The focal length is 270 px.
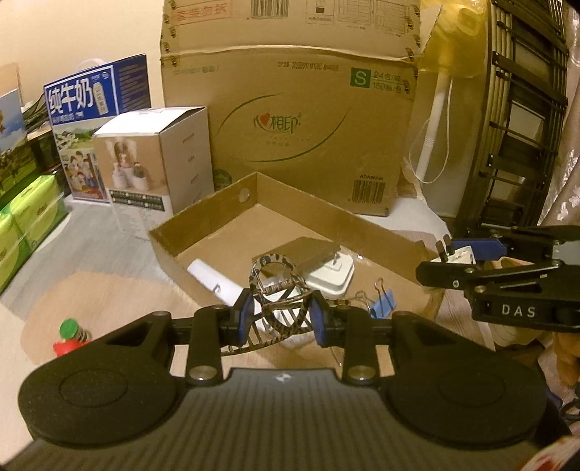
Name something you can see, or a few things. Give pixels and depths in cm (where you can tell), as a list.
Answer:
- blue binder clip (384, 303): 30.8 cm
- big cardboard box (290, 109): 37.4 cm
- black rack (526, 127)
- white charger (330, 277): 32.2 cm
- red toy (67, 347)
- small white box (160, 159): 30.3 cm

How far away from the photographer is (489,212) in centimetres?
86.1

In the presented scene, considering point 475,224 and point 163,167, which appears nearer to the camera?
point 163,167

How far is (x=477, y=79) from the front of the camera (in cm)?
74.3

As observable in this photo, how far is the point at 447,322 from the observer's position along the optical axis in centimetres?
29.5

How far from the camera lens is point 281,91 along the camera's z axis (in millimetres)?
358

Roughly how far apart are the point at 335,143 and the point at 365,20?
20.0cm

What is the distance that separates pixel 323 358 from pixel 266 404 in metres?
0.24

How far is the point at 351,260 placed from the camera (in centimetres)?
34.5

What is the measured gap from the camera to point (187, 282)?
295 mm

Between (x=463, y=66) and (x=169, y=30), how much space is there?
81.7 cm

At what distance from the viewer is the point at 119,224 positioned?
39.7 cm

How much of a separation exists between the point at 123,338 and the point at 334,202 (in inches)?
16.92

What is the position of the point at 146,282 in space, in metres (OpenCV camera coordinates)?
(-0.190, 0.074, 0.336)

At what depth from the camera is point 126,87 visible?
1.123 ft

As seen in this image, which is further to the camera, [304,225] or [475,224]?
[475,224]

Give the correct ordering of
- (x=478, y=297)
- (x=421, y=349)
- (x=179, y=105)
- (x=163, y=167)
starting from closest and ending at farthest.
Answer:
(x=421, y=349), (x=478, y=297), (x=163, y=167), (x=179, y=105)

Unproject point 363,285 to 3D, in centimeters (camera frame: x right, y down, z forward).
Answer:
(10.9, 7.7, 34.9)
